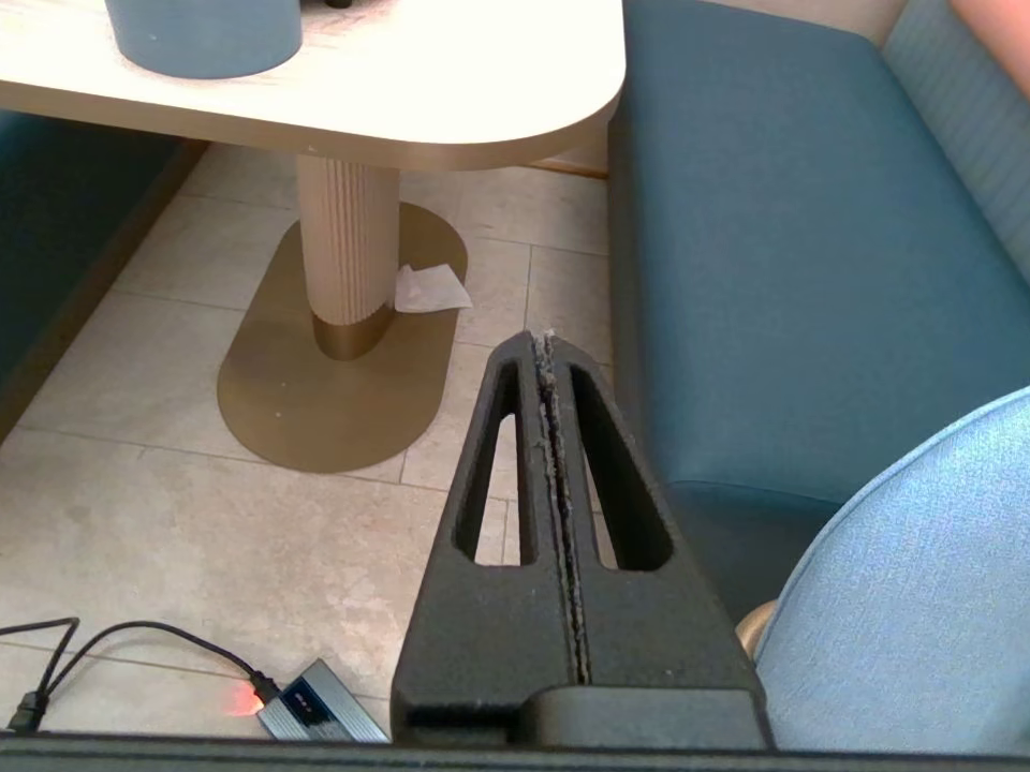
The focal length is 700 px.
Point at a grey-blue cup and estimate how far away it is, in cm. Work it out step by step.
Location: (188, 39)
Edges: (116, 39), (300, 39)
Size in pixels = 300 - 116 = 184 px
Physical size ≈ 11.3 cm
Depth = focal length * physical size / size in pixels = 700 * 11.3 / 184 = 43.0 cm
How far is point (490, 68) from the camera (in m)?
0.486
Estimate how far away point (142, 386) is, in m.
1.154
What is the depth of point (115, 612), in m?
0.916
